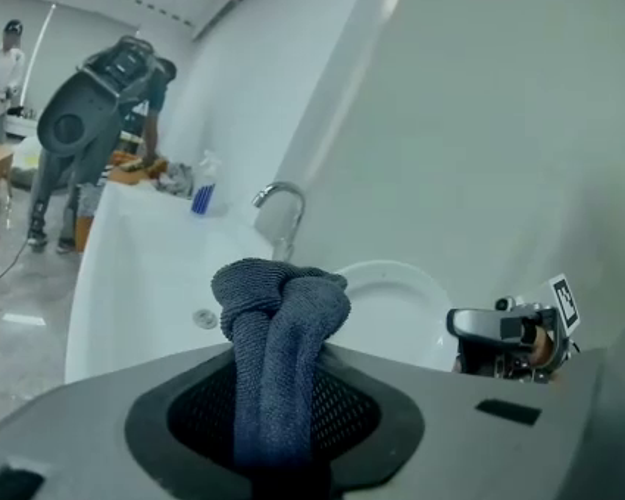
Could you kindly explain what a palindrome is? A palindrome is a word or phrase that reads the same forwards and backwards, such as "level".
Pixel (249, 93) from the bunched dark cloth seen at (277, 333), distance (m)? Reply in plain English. It's about 1.318 m.
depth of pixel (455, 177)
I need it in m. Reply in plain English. That's 0.569 m.
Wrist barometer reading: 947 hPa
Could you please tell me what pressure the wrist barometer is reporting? The wrist barometer is reporting 947 hPa.
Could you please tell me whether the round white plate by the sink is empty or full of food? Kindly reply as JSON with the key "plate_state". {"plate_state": "empty"}
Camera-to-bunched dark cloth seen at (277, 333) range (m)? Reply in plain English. Close to 0.083 m.
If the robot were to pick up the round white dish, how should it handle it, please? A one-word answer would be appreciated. Gently
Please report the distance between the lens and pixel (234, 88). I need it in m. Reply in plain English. 1.140 m, roughly.
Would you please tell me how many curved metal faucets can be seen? One faucet
